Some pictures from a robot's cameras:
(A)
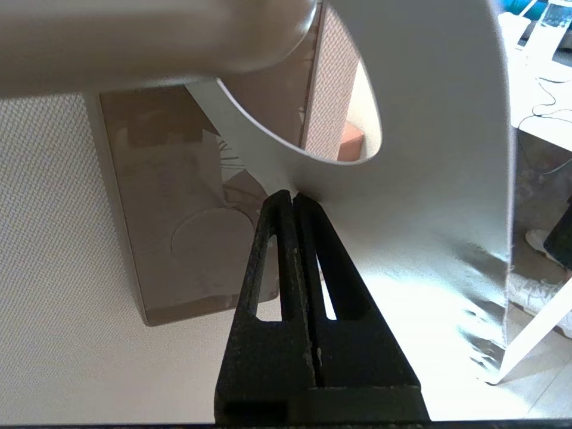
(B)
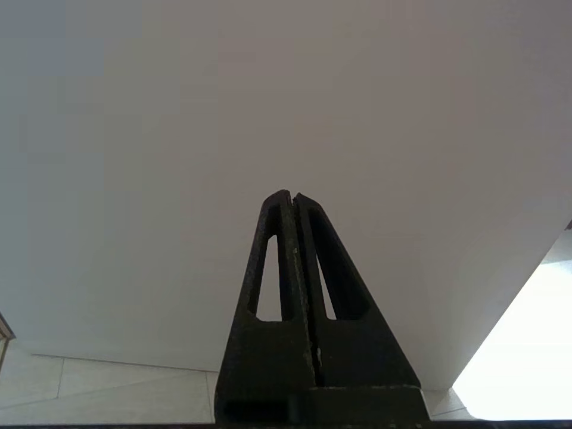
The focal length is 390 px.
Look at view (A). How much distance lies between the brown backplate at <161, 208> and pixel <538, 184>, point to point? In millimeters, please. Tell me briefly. Somewhere around 1680mm.
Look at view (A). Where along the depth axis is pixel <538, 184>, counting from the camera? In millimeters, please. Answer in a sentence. The camera is 1518mm from pixel <538, 184>.
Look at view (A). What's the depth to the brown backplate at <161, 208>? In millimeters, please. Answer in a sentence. I'd estimate 166mm.
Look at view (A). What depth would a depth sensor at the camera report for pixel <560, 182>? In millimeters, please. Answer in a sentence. It's roughly 1475mm from the lens.
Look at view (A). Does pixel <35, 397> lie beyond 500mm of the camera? No
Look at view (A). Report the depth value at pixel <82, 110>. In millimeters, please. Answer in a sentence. Its depth is about 132mm.
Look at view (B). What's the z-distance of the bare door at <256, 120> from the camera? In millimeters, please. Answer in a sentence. I'd estimate 461mm.
